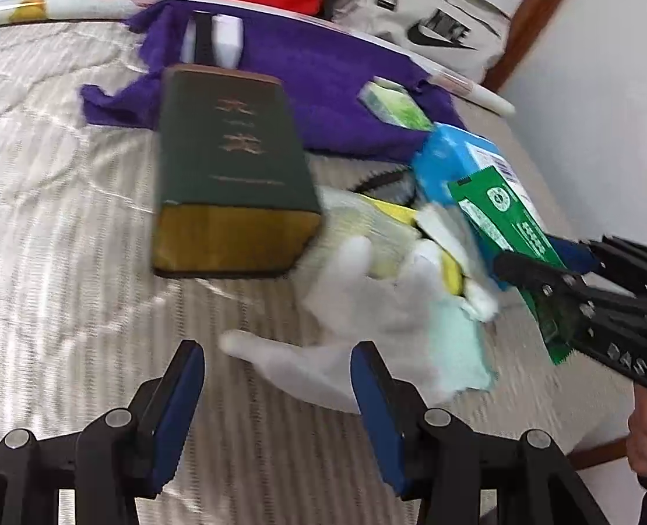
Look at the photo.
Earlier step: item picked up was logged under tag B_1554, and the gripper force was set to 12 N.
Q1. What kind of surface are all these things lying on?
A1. They are lying on a pale, quilted fabric surface that looks like a mattress.

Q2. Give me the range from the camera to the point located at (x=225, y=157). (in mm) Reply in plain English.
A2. The camera is 155 mm from the point located at (x=225, y=157).

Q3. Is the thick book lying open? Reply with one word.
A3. No

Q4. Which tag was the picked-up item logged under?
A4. The picked-up item was logged under tag B_1554.

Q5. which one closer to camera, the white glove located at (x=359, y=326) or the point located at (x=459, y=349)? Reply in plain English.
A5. Pretty sure it's the white glove.

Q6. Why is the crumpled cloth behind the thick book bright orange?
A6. It's purple, not orange.

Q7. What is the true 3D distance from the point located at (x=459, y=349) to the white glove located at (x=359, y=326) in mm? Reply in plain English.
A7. Roughly 80 mm.

